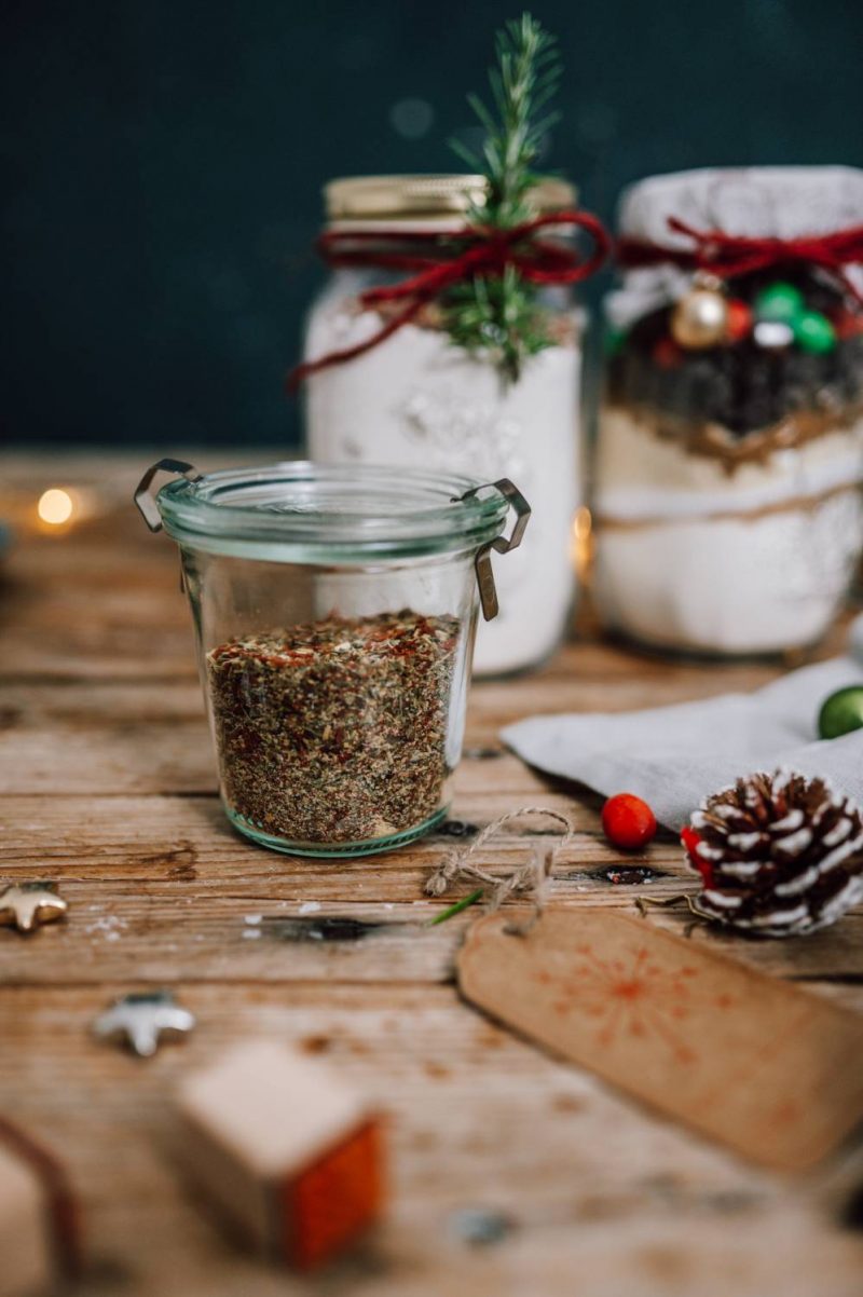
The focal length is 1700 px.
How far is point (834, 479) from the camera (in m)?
0.611
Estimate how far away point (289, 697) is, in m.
0.465
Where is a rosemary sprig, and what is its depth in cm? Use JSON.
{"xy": [504, 194], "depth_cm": 56.5}
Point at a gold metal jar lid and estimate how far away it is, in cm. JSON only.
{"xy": [427, 196], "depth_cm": 57.1}
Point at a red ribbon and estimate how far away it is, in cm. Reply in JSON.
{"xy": [449, 267], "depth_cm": 56.1}
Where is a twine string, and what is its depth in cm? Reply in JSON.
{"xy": [509, 879], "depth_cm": 46.6}
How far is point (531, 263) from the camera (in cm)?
58.0
